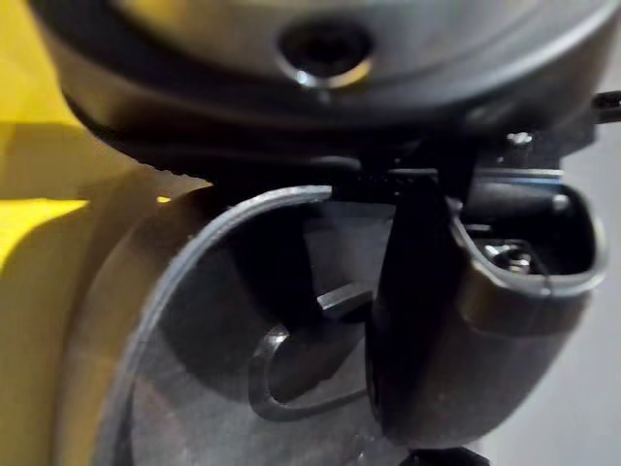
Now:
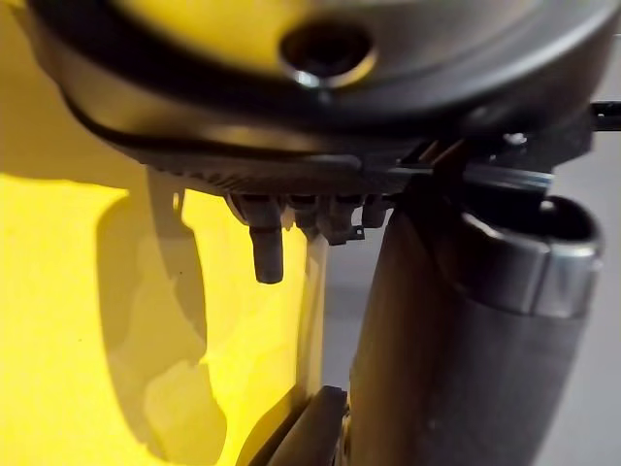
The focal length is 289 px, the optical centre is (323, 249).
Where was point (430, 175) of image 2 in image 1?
on the gripper
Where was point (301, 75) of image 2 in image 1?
moved
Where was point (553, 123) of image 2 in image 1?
on the gripper
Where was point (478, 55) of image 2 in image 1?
moved
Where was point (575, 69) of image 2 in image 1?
on the gripper
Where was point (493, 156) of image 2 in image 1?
on the gripper
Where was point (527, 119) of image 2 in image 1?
on the gripper
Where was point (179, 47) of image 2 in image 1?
on the gripper
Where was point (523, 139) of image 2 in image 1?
moved
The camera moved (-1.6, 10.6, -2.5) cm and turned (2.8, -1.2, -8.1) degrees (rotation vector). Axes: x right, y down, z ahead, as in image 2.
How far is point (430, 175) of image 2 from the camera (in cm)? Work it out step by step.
In image 1: it moves with the camera, so can't triangulate
Depth by eye: about 5.8 cm
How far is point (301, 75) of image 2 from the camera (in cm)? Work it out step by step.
In image 1: it moved, so can't triangulate
Depth by eye: about 4.4 cm
